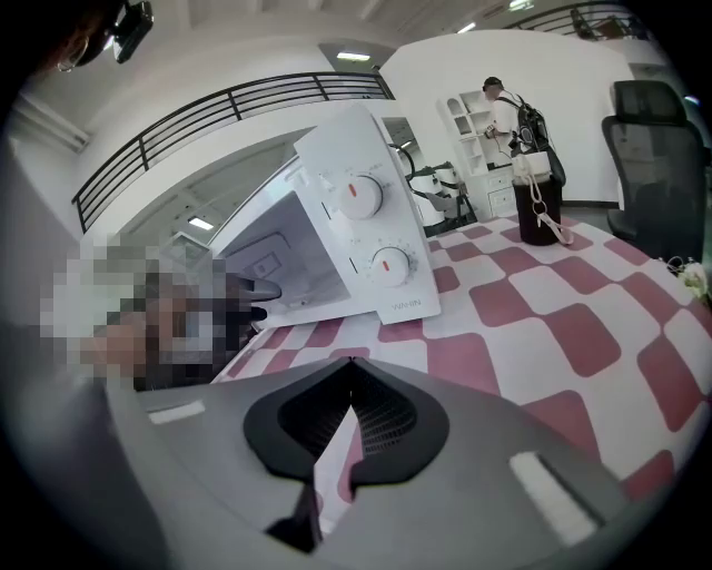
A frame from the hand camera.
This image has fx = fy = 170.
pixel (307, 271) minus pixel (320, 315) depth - 11.1 in
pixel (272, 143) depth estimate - 77.1 in
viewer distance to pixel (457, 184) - 85.6 in
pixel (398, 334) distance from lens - 8.5 in
